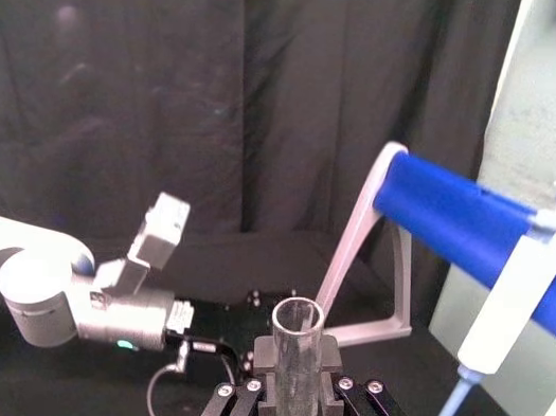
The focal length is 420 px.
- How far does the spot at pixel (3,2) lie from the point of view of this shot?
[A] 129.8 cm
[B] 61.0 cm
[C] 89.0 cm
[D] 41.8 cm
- B
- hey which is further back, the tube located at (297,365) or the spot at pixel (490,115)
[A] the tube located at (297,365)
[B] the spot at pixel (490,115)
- B
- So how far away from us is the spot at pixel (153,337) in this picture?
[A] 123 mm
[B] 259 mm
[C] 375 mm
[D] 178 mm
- C
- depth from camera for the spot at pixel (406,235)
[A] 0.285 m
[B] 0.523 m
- B
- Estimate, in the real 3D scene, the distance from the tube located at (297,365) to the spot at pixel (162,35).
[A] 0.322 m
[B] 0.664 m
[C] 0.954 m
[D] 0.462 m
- B
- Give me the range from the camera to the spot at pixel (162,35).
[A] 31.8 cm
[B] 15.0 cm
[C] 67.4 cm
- C
